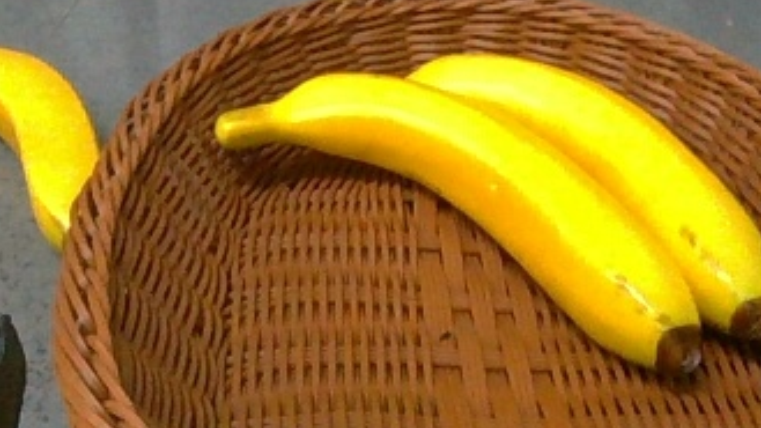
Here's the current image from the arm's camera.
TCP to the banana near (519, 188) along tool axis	19.9 centimetres
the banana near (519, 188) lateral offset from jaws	7.2 centimetres right
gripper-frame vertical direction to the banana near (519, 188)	down
